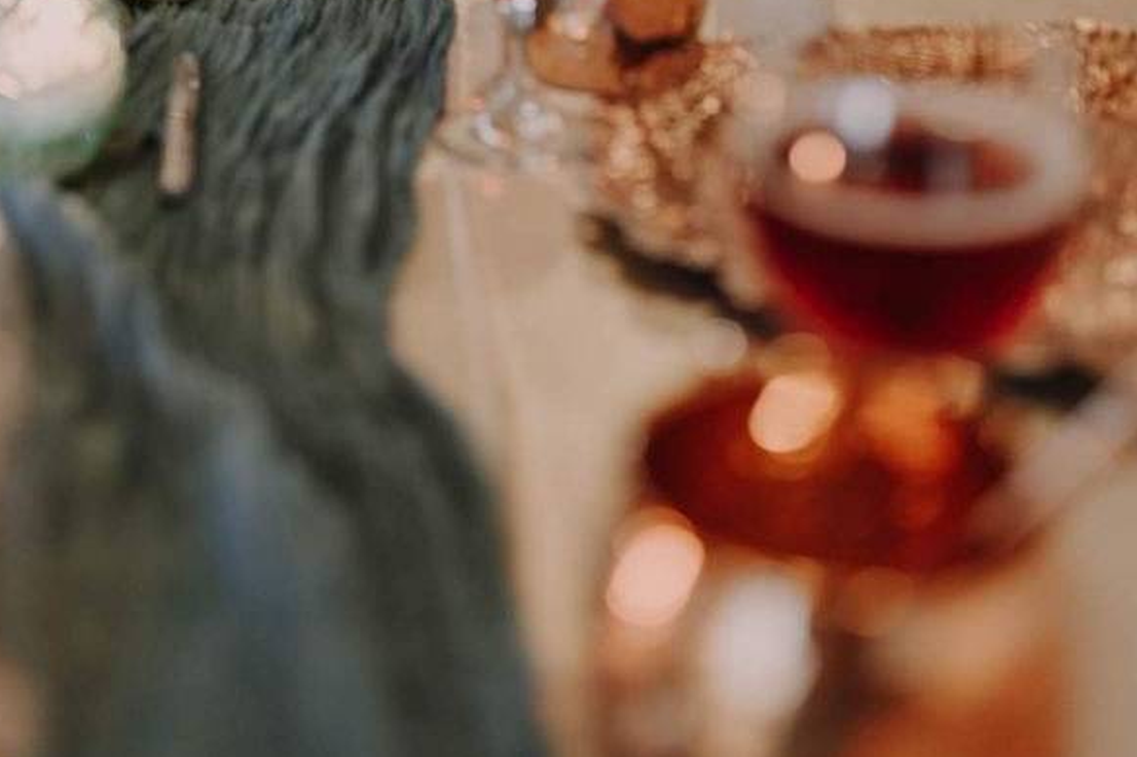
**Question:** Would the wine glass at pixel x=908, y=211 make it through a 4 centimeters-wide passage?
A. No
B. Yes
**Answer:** A

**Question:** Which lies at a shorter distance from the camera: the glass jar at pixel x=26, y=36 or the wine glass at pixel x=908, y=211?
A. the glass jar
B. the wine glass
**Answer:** B

